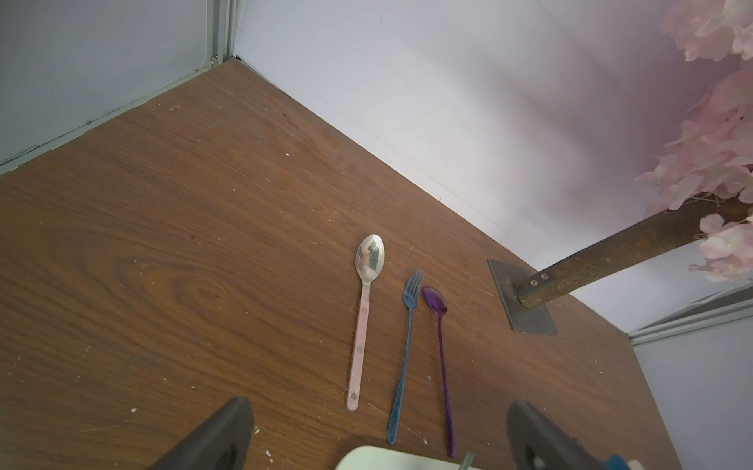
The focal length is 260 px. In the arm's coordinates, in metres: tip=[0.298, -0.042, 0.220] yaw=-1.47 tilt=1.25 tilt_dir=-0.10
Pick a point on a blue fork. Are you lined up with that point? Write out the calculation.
Blue fork: at (411, 299)
Going straight down, the gripper lands at: (254, 464)
Gap right in the image ≈ 0.167 m
Gap up in the image ≈ 0.193 m
Image right, in the arm's axes = (cos(yaw), sin(yaw)) = (cos(-1.47), sin(-1.47)) = (0.101, -0.995)
Image up, in the arm's axes = (-sin(yaw), cos(yaw)) = (0.995, 0.101)
Move = gap right × image right + gap up × image up = 0.167 × (0.101, -0.995) + 0.193 × (0.995, 0.101) = (0.209, -0.147) m
Target = tip + move = (0.298, -0.042) + (0.209, -0.147) = (0.507, -0.189) m
Distance to move = √(0.209² + (-0.147)²) = 0.256 m
Lined up (within 0.02 m)? 0.256 ≥ 0.02, so no
